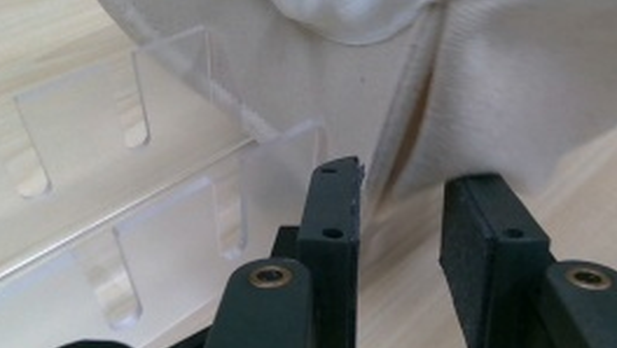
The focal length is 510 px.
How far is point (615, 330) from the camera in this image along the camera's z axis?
0.197ft

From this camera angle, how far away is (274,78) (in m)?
0.183

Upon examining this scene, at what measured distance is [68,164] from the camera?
7.64 inches

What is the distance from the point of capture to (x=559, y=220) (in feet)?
0.723

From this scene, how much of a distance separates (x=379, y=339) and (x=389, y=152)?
4.04 inches

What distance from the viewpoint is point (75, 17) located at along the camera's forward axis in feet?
1.049

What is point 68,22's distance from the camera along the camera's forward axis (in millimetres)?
317

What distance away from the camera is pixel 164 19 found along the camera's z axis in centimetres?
20.5

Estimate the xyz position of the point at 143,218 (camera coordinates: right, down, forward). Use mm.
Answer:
(-43, 12, 139)

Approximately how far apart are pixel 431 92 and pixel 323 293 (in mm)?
42

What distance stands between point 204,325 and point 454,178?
4.84 inches

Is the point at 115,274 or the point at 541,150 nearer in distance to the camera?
the point at 541,150

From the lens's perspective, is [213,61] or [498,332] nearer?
[498,332]

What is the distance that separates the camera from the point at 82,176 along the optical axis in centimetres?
20.1

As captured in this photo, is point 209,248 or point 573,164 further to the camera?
point 573,164

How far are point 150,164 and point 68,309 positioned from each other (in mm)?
89

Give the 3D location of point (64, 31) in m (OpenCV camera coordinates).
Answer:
(-0.137, -0.080, 0.310)

